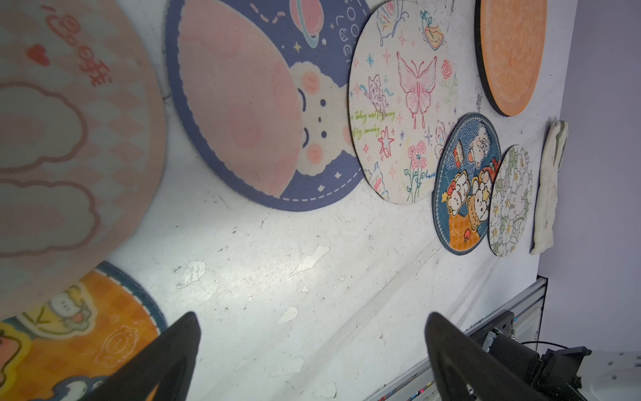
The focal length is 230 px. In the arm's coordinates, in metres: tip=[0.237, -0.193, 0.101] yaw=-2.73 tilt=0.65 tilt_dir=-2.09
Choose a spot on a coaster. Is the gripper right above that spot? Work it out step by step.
Coaster: pixel (470, 160)
Where the gripper would land: (258, 260)
Gap right in the image: about 0.293 m
Gap up in the image: about 0.075 m
Image right, in the arm's axes = (cos(yaw), sin(yaw)) = (cos(-2.73), sin(-2.73)) = (-0.916, -0.400)
Image up, in the arm's axes = (-sin(yaw), cos(yaw)) = (0.400, -0.916)
Move = gap right * image right + gap up * image up = 0.293 * (-0.916, -0.400) + 0.075 * (0.400, -0.916) = (-0.238, -0.186) m
Target = tip + move = (0.237, -0.193) + (-0.238, -0.186) = (-0.001, -0.379) m
Length of the move = sqrt((-0.238)^2 + (-0.186)^2) = 0.302 m
Lined up (within 0.02 m)? 0.302 >= 0.02, so no
